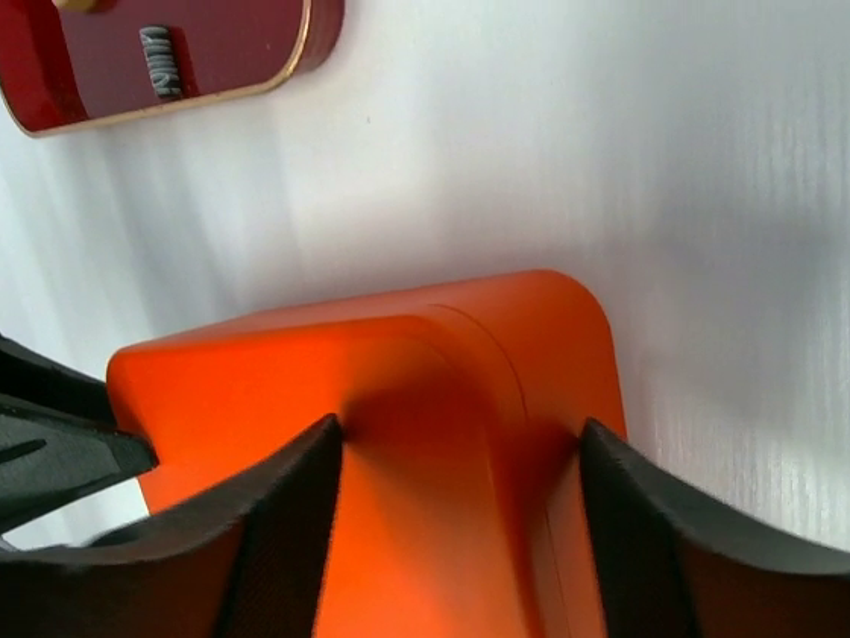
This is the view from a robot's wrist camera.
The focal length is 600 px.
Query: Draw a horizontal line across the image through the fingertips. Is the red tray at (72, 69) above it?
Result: yes
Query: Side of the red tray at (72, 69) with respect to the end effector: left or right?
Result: left
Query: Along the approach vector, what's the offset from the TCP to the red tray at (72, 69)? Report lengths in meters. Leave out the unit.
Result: 0.217
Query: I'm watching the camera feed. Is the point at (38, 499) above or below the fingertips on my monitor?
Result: below
